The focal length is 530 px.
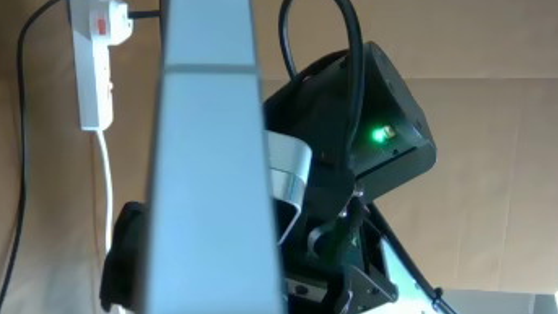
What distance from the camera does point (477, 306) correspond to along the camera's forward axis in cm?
387.2

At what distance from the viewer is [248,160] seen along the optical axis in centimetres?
7.8

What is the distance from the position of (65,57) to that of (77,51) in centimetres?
2.8

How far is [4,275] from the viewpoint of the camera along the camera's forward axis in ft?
1.375

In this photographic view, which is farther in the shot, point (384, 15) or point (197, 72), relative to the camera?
point (384, 15)

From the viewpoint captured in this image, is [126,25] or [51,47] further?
[126,25]

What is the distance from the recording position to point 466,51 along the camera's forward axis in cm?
96.8

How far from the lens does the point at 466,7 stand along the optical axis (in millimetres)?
947

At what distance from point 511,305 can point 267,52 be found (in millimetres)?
3497

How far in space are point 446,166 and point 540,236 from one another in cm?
21.9

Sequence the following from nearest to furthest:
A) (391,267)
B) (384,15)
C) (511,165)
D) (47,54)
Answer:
(391,267)
(47,54)
(384,15)
(511,165)

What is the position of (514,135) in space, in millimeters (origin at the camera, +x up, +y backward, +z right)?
(37, -1006, 408)

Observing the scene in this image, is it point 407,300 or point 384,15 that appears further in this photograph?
point 384,15

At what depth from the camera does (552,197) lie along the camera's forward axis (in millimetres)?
1036

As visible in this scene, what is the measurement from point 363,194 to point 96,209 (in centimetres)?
46.8

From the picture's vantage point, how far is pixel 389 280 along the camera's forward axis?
0.341 m

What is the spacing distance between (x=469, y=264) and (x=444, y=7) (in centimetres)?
48.3

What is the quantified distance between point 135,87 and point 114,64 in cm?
13.0

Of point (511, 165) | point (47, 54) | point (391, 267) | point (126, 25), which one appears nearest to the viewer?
point (391, 267)

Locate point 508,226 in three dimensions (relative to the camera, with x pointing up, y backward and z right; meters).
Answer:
(-0.130, -1.055, 0.416)

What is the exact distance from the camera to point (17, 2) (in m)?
0.435

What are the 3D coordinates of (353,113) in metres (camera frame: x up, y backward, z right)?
(0.020, -0.251, 0.033)

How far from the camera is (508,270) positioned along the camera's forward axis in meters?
1.077
